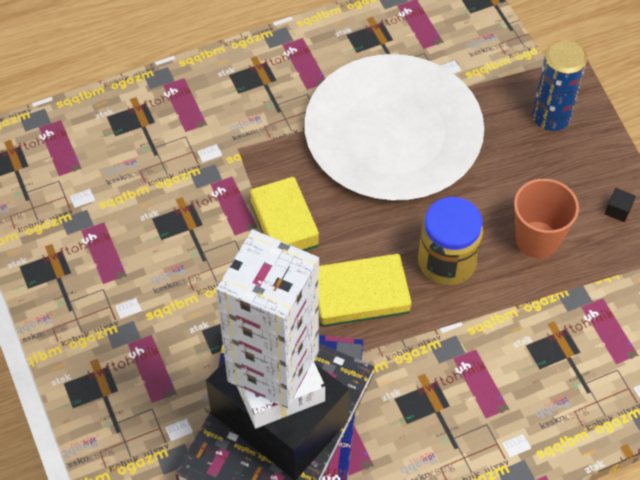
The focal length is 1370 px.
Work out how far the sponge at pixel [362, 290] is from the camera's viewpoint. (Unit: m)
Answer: 1.68 metres.
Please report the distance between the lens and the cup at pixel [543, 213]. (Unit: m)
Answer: 1.74 metres.
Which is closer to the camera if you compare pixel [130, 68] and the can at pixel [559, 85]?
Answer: The can at pixel [559, 85].
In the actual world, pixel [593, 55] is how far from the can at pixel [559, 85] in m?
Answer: 1.32 metres.
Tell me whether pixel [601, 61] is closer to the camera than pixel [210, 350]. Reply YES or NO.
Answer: NO.
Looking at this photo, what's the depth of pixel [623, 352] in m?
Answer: 1.67 metres.
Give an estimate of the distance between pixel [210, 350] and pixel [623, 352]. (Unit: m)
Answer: 0.50 metres.
